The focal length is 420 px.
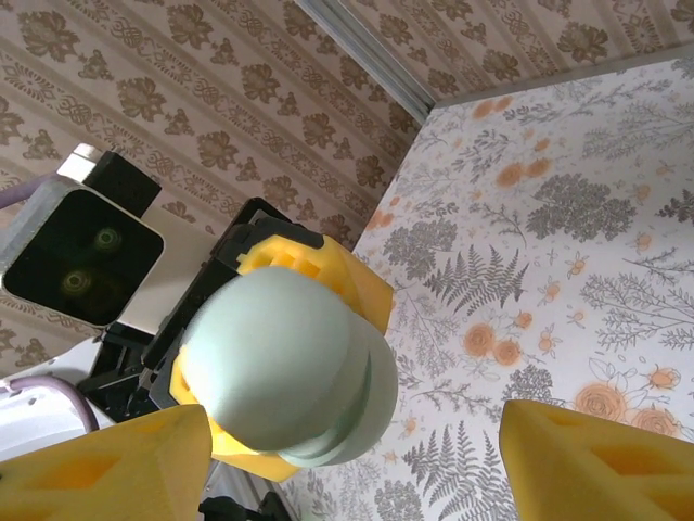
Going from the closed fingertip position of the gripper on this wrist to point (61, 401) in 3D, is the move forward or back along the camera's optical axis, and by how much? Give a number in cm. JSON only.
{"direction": "forward", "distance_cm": 18.3}

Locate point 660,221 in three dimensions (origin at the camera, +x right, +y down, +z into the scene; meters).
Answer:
(0.295, -0.036, 0.398)

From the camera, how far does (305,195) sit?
81.7cm

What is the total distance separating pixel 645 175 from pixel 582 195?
2.47 inches

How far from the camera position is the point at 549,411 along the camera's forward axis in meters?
0.083

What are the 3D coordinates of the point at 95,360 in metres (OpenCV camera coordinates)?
(-0.175, 0.069, 0.289)

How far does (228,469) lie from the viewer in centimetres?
75.5

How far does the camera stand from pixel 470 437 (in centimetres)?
43.8

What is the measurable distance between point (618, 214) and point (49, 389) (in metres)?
0.518

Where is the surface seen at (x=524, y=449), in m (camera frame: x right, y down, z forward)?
(0.034, 0.037, 0.082)

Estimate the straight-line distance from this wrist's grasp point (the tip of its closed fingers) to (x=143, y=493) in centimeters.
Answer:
4.3

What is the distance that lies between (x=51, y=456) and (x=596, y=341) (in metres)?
0.427

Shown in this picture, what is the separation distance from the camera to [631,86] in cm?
49.9

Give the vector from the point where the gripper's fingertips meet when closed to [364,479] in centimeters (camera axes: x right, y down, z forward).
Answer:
(1.7, 23.2, 42.2)

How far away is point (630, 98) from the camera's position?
19.37 inches

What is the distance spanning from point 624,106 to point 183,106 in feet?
2.068

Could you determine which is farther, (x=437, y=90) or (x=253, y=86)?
(x=437, y=90)

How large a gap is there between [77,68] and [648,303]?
2.539ft

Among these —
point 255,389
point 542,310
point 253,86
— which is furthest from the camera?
point 253,86

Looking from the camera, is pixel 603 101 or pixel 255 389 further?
pixel 603 101

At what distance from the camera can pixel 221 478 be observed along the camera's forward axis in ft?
2.485

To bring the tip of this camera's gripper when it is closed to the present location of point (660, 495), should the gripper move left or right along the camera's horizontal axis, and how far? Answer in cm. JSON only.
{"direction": "right", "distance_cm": 4.2}

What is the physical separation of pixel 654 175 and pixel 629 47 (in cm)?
22.3

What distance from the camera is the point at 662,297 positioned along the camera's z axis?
0.365m

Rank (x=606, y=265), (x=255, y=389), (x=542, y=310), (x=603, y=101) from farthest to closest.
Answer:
(x=603, y=101)
(x=542, y=310)
(x=606, y=265)
(x=255, y=389)

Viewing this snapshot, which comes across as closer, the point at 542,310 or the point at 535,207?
the point at 542,310

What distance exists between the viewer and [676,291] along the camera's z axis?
14.17 inches
